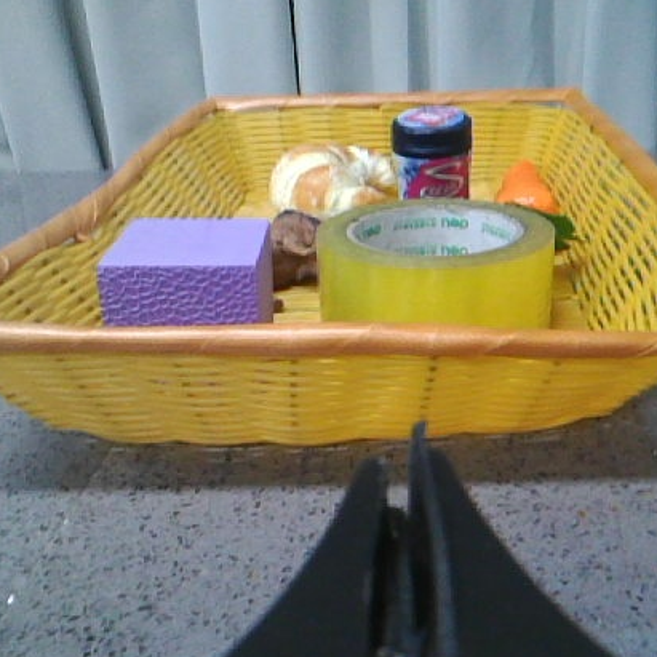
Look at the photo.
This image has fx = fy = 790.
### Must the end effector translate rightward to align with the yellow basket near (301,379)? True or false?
false

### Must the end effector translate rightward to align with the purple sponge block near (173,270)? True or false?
false

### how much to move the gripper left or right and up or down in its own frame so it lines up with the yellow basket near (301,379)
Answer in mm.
left: 34 mm; down: 47 mm

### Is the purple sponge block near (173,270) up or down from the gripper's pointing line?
down

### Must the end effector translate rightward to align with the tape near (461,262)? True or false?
true

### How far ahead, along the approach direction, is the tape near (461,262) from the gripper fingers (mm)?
206 mm

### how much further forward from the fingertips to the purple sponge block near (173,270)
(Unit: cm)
18.7 cm

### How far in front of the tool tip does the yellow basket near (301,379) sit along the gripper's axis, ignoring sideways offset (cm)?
14.1 cm

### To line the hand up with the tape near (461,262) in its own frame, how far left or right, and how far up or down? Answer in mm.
right: 24 mm; down: 26 mm

